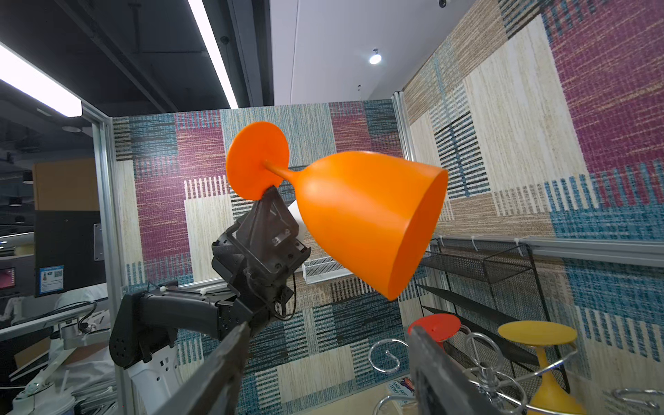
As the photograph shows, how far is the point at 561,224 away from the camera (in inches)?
18.89

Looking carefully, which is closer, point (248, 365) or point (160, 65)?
point (248, 365)

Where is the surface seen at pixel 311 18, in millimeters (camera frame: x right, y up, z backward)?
(-131, 1379, -1846)

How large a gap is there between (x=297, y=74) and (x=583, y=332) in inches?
103.89

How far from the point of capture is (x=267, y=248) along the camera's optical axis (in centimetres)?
27.8

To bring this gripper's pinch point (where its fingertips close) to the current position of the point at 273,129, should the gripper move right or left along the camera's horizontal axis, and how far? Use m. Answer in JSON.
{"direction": "left", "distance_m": 0.054}

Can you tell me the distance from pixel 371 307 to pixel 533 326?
58.9 centimetres

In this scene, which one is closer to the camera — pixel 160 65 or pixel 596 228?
pixel 596 228

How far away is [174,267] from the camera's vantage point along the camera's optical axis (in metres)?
0.72

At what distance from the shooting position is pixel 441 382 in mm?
68

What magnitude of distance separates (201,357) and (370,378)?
0.57 metres

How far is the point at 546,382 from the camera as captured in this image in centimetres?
27.5

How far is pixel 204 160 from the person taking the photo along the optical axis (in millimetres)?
769

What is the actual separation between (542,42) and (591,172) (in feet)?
0.81

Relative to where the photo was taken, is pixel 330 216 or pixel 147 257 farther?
pixel 147 257

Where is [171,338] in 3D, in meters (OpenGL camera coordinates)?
(-0.318, -0.250, -0.470)

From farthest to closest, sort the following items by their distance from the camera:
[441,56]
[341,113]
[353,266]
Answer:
[341,113] → [441,56] → [353,266]

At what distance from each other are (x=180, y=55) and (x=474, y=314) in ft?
12.08

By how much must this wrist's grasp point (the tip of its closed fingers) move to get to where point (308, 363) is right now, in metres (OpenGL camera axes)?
(-0.068, -0.443, -0.689)

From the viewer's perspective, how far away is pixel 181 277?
72.7 cm

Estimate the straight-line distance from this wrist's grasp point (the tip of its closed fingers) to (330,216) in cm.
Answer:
6.9

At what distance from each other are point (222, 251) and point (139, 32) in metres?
3.30

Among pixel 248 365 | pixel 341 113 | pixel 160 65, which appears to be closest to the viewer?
pixel 248 365

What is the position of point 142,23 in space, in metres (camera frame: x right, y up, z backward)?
(-1.911, 1.746, -2.391)

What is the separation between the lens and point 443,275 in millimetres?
818

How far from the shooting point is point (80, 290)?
0.74 meters

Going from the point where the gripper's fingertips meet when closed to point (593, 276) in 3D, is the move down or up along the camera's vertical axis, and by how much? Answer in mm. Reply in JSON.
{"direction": "down", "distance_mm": 77}
